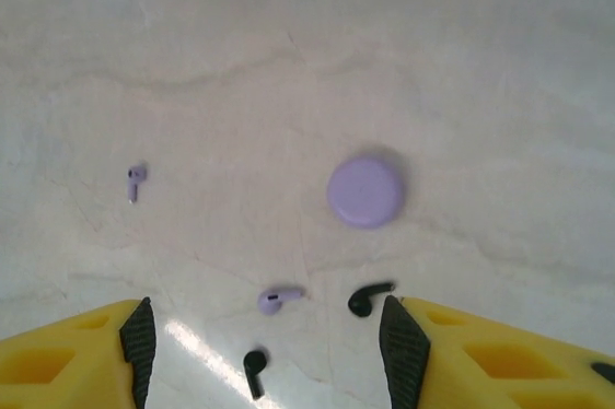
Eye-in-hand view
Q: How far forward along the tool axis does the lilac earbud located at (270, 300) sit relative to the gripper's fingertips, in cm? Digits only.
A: 15.8
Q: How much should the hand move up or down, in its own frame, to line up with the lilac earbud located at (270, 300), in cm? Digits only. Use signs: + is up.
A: -14.9
